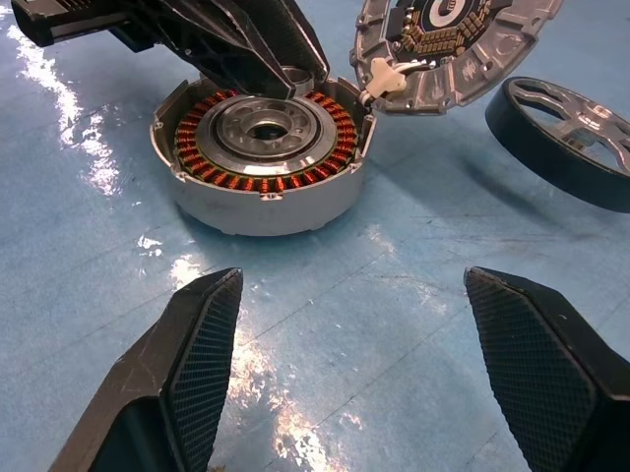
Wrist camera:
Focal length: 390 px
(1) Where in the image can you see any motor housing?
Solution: (x=262, y=147)
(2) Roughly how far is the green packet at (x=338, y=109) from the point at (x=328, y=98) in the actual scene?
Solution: I don't see a green packet.
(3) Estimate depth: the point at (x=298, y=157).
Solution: 6.1 in.
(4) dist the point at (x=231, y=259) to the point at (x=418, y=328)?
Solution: It's about 3.1 in.
